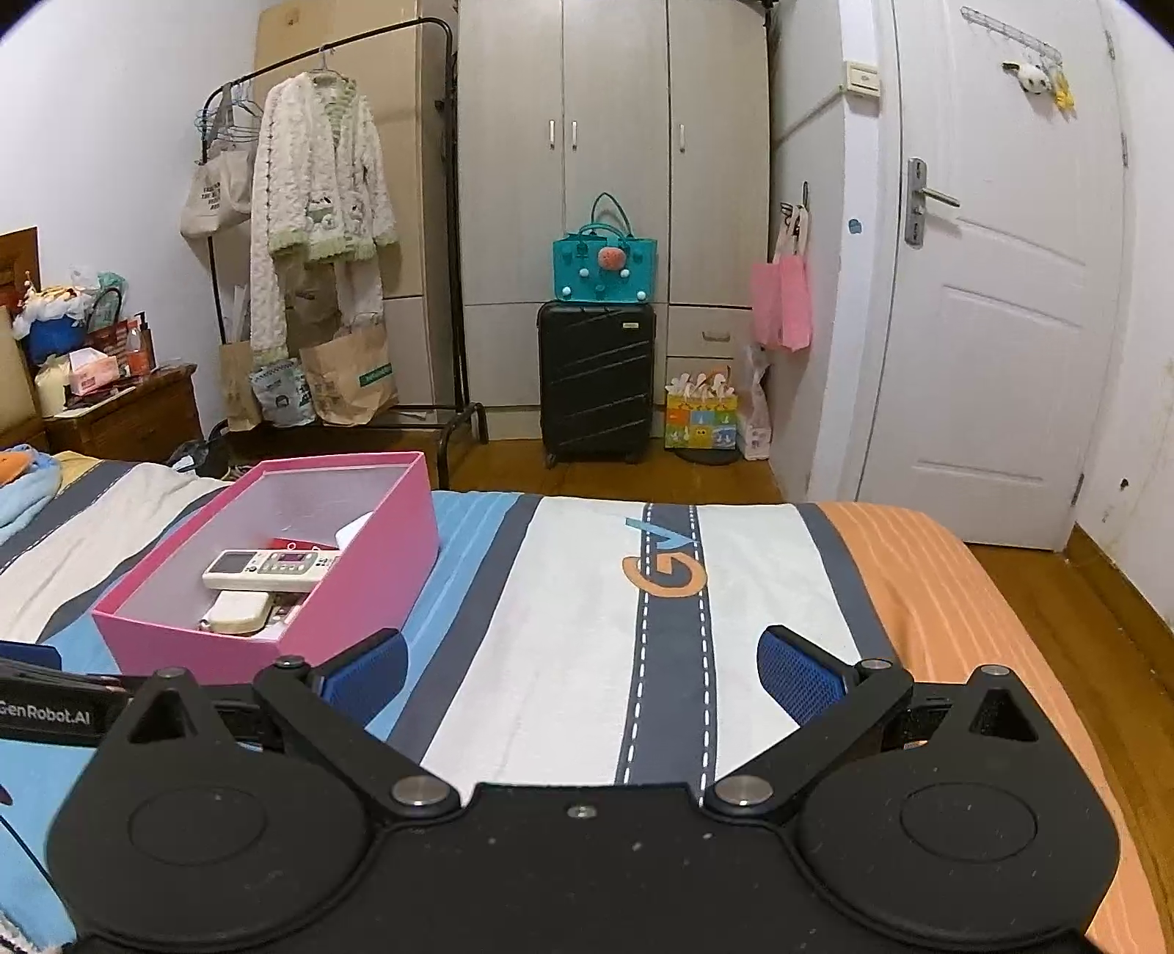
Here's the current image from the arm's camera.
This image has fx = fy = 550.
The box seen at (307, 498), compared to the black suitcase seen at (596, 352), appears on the left side in the image.
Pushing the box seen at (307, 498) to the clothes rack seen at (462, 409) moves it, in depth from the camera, farther
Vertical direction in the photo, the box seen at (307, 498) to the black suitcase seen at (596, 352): up.
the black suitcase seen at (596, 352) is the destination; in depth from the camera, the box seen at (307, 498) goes farther
